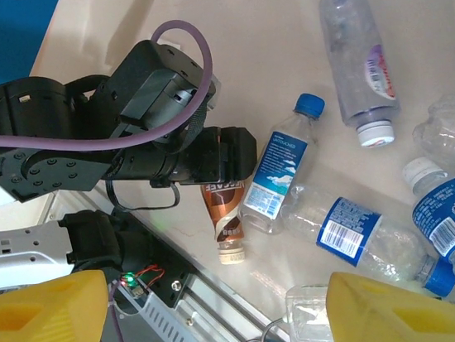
<question>If this image were shown on a transparent display and viewed from its front, is the white cap seen at (375,134) to the left or right of the brown bottle seen at (222,198)? Format: JSON</question>
<answer>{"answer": "right"}</answer>
<question>Suppose the robot is aiming for the brown bottle seen at (222,198) but is positioned above the white cap seen at (375,134) by mistake. To fix this, should it move left or right? Format: JSON</question>
<answer>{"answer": "left"}</answer>
<question>Picture a shutter sliding down over the image from the top. Which gets covered first: the white cap seen at (375,134) or the brown bottle seen at (222,198)? Format: JSON</question>
<answer>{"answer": "the white cap"}</answer>
<question>Sweeping upward from the bottom border of the picture, would the brown bottle seen at (222,198) be reached after the white cap seen at (375,134)? Format: JSON</question>
<answer>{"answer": "no"}</answer>
